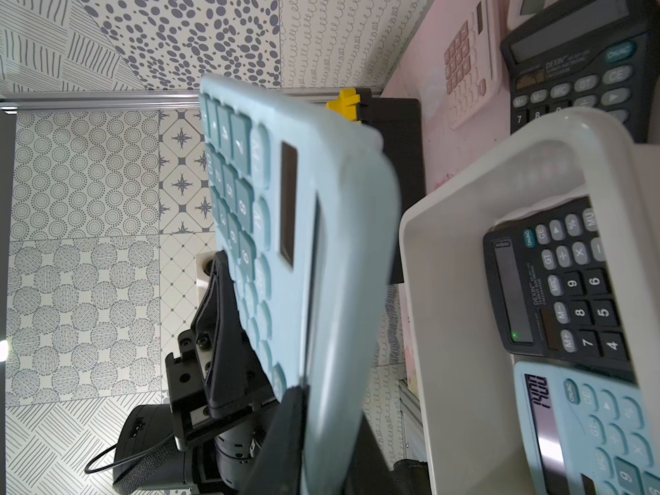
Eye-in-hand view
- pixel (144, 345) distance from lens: 66 centimetres.
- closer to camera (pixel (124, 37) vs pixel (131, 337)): Pixel (124, 37).
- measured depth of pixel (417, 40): 54 centimetres.
